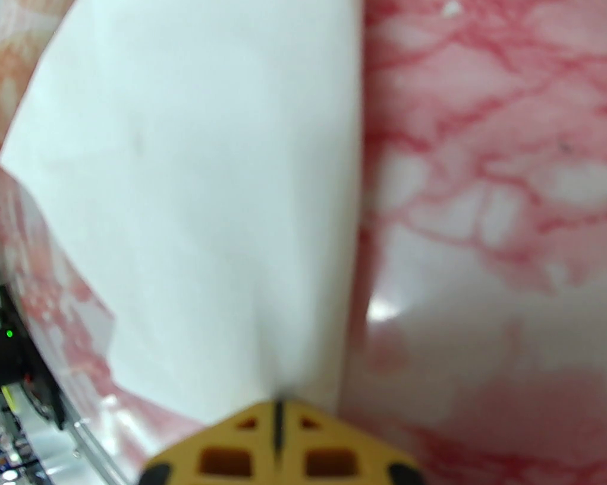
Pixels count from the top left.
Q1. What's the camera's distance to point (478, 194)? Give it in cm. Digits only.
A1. 6.4

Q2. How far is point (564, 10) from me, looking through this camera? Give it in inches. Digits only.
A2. 1.8

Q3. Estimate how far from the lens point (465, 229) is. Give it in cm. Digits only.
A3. 6.7

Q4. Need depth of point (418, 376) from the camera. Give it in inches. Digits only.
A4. 3.0

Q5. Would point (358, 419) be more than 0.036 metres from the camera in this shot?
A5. yes

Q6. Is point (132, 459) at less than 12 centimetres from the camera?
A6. no

